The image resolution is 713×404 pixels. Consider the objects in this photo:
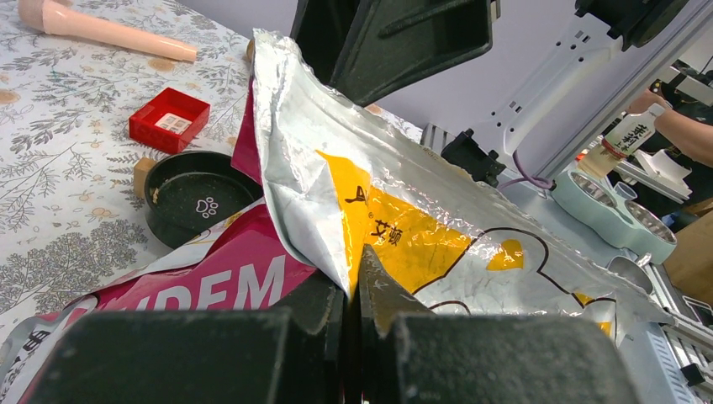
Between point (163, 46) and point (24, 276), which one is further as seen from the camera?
point (163, 46)

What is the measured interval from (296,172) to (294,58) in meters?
0.039

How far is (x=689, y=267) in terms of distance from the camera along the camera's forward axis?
2225mm

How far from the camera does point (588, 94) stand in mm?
732

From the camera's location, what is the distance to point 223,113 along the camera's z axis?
1.905 ft

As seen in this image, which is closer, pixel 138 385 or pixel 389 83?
pixel 138 385

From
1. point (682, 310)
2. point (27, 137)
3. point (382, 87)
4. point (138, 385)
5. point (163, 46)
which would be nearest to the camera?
point (138, 385)

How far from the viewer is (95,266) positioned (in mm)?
344

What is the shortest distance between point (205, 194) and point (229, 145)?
13.5cm

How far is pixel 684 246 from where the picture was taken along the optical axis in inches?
86.09

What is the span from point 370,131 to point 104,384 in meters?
0.125

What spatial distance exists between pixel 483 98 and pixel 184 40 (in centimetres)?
62.3

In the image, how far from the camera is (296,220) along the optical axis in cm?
10.2

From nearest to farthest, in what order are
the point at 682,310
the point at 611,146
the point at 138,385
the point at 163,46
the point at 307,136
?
the point at 138,385 < the point at 307,136 < the point at 163,46 < the point at 682,310 < the point at 611,146

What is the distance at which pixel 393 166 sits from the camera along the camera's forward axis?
155 millimetres

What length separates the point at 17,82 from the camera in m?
0.460

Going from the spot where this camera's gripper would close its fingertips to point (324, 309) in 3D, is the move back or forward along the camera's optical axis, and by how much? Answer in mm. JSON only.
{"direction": "back", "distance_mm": 70}

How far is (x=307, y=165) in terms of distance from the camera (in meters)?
0.113

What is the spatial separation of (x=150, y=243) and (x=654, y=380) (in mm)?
726

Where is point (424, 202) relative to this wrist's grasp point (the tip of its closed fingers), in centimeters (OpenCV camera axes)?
(3.2, -2.0, 1.4)

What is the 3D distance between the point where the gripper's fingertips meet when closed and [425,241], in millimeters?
37

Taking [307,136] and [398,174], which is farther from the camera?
[398,174]

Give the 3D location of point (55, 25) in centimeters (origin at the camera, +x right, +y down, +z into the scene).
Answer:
(-44.9, -26.6, 53.0)

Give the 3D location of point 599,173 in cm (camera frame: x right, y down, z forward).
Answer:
(66.5, -8.8, 98.5)

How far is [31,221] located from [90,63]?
31.0cm

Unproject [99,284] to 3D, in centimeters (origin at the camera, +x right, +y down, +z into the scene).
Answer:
(-24.2, 7.3, 33.5)

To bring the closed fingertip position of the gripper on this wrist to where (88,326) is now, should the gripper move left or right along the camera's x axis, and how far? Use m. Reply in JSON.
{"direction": "left", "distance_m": 0.023}
